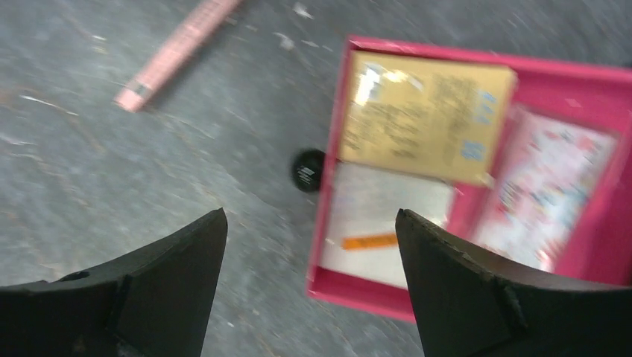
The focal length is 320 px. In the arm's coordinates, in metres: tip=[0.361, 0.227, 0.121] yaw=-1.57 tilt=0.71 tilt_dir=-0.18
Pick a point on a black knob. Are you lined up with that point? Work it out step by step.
Black knob: at (307, 169)
Going straight down, the gripper lands at: (296, 185)
Offset right in the image ≈ 0.007 m
Offset up in the image ≈ 0.011 m
Image right, in the arm's axes = (cos(yaw), sin(yaw)) = (cos(-1.57), sin(-1.57)) = (0.001, -1.000)
Image up, in the arm's axes = (-sin(yaw), cos(yaw)) = (1.000, 0.001)
Move = offset right · image right + offset up · image up = 0.007 · (0.001, -1.000) + 0.011 · (1.000, 0.001) = (0.011, -0.007) m
Goal = tip + move = (0.361, 0.227) + (0.011, -0.007) = (0.372, 0.220) m
Distance to move = √(0.011² + (-0.007)²) = 0.013 m
Lined up (within 0.02 m)? 0.013 < 0.02, so yes
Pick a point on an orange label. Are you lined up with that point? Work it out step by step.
Orange label: at (370, 241)
Going straight down, the gripper lands at: (296, 185)
Offset right in the image ≈ 0.051 m
Offset up in the image ≈ -0.041 m
Image right, in the arm's axes = (cos(yaw), sin(yaw)) = (cos(-1.57), sin(-1.57)) = (0.001, -1.000)
Image up, in the arm's axes = (-sin(yaw), cos(yaw)) = (1.000, 0.001)
Move = offset right · image right + offset up · image up = 0.051 · (0.001, -1.000) + (-0.041) · (1.000, 0.001) = (-0.041, -0.051) m
Goal = tip + move = (0.361, 0.227) + (-0.041, -0.051) = (0.320, 0.176) m
Distance to move = √((-0.041)² + (-0.051)²) = 0.065 m
Lined up (within 0.02 m)? 0.065 ≥ 0.02, so no
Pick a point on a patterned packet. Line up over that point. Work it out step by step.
Patterned packet: at (552, 187)
Going straight down, the gripper lands at: (296, 185)
Offset right in the image ≈ 0.156 m
Offset up in the image ≈ 0.002 m
Image right, in the arm's axes = (cos(yaw), sin(yaw)) = (cos(-1.57), sin(-1.57)) = (0.001, -1.000)
Image up, in the arm's axes = (-sin(yaw), cos(yaw)) = (1.000, 0.001)
Move = offset right · image right + offset up · image up = 0.156 · (0.001, -1.000) + 0.002 · (1.000, 0.001) = (0.002, -0.156) m
Goal = tip + move = (0.361, 0.227) + (0.002, -0.156) = (0.363, 0.071) m
Distance to move = √(0.002² + (-0.156)²) = 0.156 m
Lined up before the move (within 0.02 m)? 0.156 ≥ 0.02, so no
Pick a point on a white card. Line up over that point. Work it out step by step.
White card: at (388, 201)
Going straight down, the gripper lands at: (296, 185)
Offset right in the image ≈ 0.062 m
Offset up in the image ≈ -0.012 m
Image right, in the arm's axes = (cos(yaw), sin(yaw)) = (cos(-1.57), sin(-1.57)) = (0.001, -1.000)
Image up, in the arm's axes = (-sin(yaw), cos(yaw)) = (1.000, 0.001)
Move = offset right · image right + offset up · image up = 0.062 · (0.001, -1.000) + (-0.012) · (1.000, 0.001) = (-0.012, -0.062) m
Goal = tip + move = (0.361, 0.227) + (-0.012, -0.062) = (0.349, 0.165) m
Distance to move = √((-0.012)² + (-0.062)²) = 0.063 m
Lined up before the move (within 0.02 m)? 0.063 ≥ 0.02, so no
